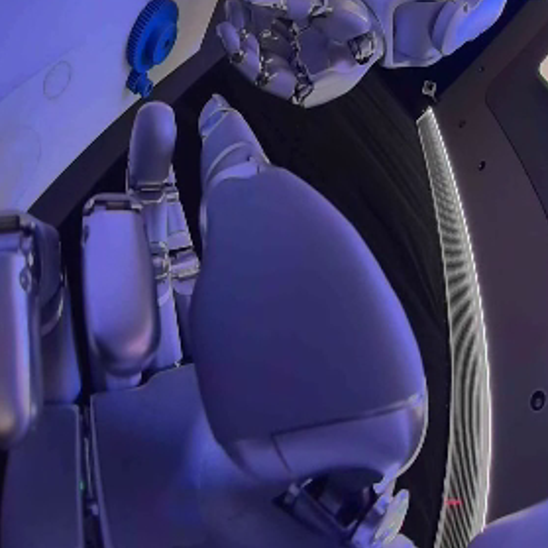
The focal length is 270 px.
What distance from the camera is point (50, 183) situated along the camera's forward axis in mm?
161

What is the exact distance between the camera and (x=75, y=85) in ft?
0.41

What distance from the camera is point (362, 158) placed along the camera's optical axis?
4.421 feet

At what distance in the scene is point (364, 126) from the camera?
4.913 feet

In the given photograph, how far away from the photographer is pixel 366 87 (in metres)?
1.78

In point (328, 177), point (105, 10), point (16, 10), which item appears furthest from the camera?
point (328, 177)

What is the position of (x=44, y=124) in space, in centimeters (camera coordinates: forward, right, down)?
(11.7, -15.0, -7.3)

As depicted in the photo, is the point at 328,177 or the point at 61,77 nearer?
the point at 61,77

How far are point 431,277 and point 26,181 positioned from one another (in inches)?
68.43

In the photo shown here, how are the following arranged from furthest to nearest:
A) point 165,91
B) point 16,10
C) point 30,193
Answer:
point 165,91
point 30,193
point 16,10

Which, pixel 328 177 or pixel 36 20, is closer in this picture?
pixel 36 20

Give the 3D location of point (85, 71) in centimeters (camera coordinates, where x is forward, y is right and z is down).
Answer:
(12.7, -12.8, -10.8)

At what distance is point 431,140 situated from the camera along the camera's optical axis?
89.64 inches

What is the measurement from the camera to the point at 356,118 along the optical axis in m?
1.47

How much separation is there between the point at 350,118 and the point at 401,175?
0.50 metres

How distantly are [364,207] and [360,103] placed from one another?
30.48 inches

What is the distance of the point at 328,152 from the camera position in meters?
1.16

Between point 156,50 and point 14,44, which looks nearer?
point 14,44

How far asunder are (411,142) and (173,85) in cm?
226.9

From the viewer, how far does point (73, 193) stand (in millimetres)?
220

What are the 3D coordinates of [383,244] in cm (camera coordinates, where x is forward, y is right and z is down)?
(122.8, 52.8, -9.6)

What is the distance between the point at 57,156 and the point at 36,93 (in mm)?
68
